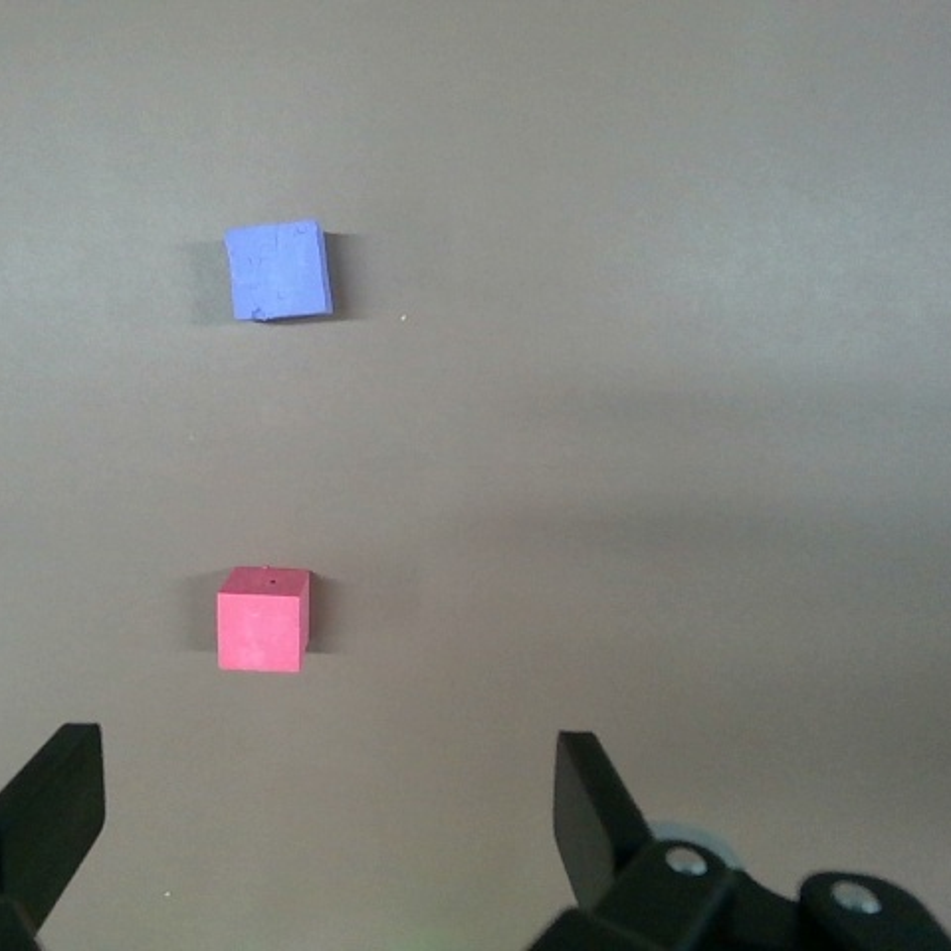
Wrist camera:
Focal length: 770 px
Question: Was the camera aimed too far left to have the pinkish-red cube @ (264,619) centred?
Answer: No.

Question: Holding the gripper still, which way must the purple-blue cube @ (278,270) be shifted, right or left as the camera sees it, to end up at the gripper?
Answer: Right.

